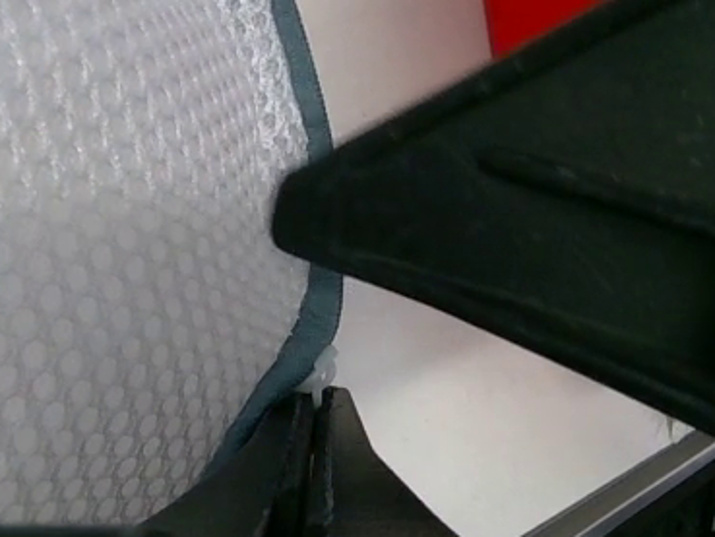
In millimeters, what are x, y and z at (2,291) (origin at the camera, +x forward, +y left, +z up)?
(89, 42, -3)

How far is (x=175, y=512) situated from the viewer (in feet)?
0.27

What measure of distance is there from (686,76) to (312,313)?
0.213 feet

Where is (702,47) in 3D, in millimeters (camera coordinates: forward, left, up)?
(101, -45, 29)

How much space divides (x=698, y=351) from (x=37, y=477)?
89 millimetres

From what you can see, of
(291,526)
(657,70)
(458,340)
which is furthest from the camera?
(458,340)

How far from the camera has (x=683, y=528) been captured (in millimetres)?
401

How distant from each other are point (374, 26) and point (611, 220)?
210 mm

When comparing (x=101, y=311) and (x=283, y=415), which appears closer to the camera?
(x=101, y=311)

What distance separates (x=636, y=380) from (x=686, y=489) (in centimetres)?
34.9

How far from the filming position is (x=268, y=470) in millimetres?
97

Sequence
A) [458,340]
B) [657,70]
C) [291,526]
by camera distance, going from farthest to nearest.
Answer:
[458,340]
[657,70]
[291,526]

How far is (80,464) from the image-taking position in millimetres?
96

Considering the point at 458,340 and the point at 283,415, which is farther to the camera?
the point at 458,340

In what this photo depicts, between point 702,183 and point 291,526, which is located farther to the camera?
point 702,183

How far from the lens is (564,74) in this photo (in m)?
0.11

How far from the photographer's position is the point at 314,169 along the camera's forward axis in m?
0.12

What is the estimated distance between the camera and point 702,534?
40.8 cm

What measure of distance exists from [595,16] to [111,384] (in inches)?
3.15

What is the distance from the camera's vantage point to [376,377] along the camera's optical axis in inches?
11.61

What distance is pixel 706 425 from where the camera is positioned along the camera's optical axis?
0.10 meters

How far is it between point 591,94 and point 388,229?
3.4cm

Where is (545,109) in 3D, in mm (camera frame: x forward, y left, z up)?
(107, -26, 22)
